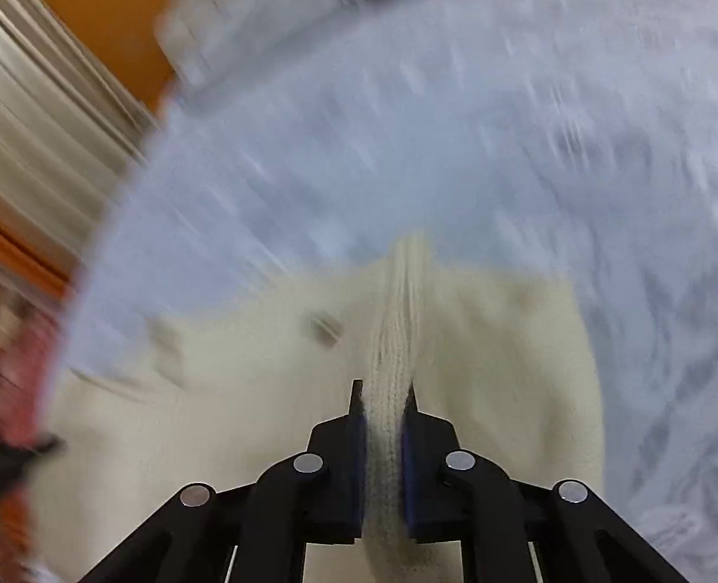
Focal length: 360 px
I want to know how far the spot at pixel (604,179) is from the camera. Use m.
That's 0.195 m.
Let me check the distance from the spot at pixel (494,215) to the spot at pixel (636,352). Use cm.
Somewhere around 12.2 cm.
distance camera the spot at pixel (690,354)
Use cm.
It's 12.6 cm away.
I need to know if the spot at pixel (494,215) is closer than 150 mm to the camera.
nope
